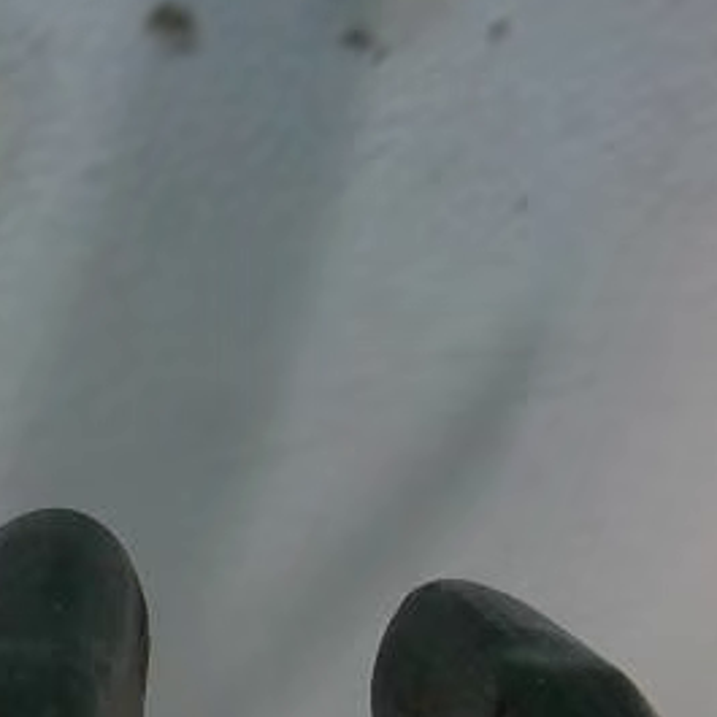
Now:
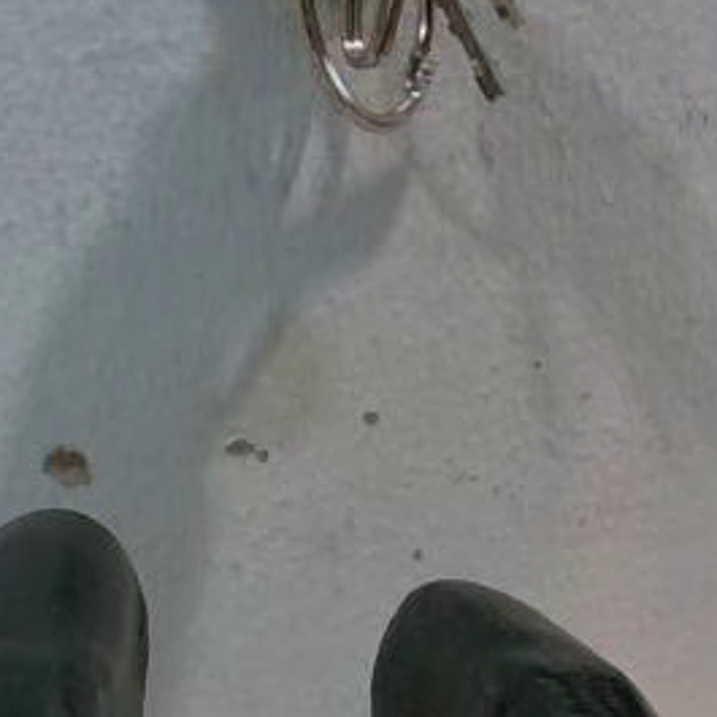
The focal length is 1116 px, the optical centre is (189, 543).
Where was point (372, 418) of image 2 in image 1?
[498, 30]
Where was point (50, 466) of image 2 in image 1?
[153, 25]
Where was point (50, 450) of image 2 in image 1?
[155, 4]
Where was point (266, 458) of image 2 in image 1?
[381, 59]
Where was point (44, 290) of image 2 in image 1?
out of view
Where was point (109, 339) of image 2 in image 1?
out of view
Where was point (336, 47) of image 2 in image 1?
out of view
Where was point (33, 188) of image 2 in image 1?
out of view
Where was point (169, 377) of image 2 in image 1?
out of view
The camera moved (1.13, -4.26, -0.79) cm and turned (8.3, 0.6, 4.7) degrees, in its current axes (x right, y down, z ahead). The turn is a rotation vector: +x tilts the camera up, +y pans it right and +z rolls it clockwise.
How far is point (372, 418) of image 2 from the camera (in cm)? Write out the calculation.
Same point in image 1: (498, 30)
Lens distortion: small
Without the rotation = (498, 30) rotated by (-8.3, -0.6, -4.7) degrees = (435, 194)
Parallax in y = 194 - 418 = -224 px
Pixels from centre = 194 - 543 = -349 px
Depth = (focal length * move down - pixels from centre * move ahead) / parallax = (1116 * (-4.26) - (-349) * (-0.79)) / (-224) = (-4754.16 - 275.71) / (-224) = -5029.87 / (-224) = 22.5 cm
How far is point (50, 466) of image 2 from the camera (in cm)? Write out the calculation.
Same point in image 1: (153, 25)
Lens distortion: small
Without the rotation = (153, 25) rotated by (-8.3, -0.6, -4.7) degrees = (110, 215)
Parallax in y = 215 - 466 = -251 px
Pixels from centre = 215 - 543 = -328 px
Depth = (focal length * move down - pixels from centre * move ahead) / parallax = (1116 * (-4.26) - (-328) * (-0.79)) / (-251) = (-4754.16 - 259.12) / (-251) = -5013.28 / (-251) = 20.0 cm
